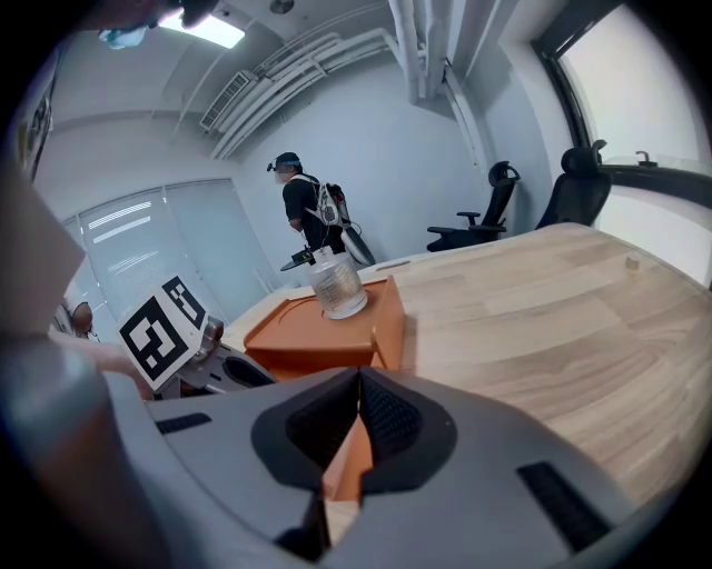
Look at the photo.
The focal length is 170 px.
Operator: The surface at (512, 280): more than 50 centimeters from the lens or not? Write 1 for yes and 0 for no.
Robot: 0
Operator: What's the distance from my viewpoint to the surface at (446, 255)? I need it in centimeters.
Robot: Approximately 46.6 centimeters.
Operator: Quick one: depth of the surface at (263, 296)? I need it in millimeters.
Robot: Approximately 2333 millimeters.
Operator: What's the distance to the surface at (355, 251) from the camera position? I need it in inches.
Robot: Approximately 52.7 inches.
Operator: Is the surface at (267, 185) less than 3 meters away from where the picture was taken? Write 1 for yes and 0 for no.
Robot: 1
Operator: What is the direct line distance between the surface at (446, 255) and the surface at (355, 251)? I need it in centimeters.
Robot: Approximately 93.6 centimeters.
